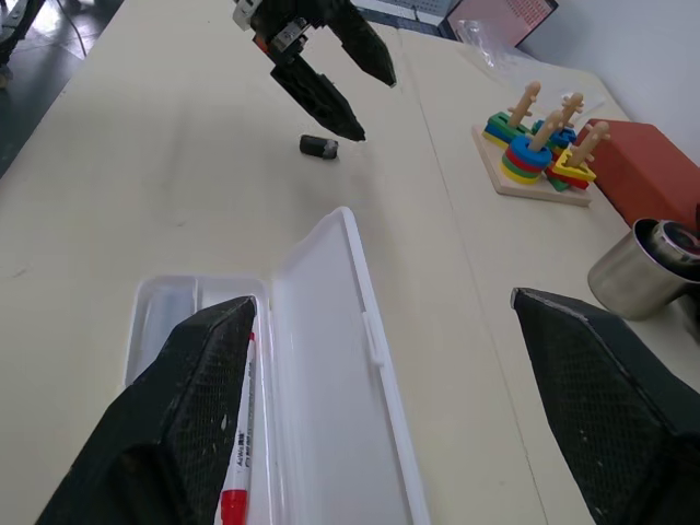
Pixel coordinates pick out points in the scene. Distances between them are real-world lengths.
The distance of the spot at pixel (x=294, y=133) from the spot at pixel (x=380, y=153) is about 10 centimetres.
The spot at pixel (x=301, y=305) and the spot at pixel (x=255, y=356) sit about 5 centimetres from each other.
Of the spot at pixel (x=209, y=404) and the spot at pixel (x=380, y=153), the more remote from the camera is the spot at pixel (x=380, y=153).
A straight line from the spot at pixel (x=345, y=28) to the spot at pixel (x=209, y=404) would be 31 centimetres long.
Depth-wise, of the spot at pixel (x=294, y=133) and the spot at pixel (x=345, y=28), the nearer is the spot at pixel (x=345, y=28).
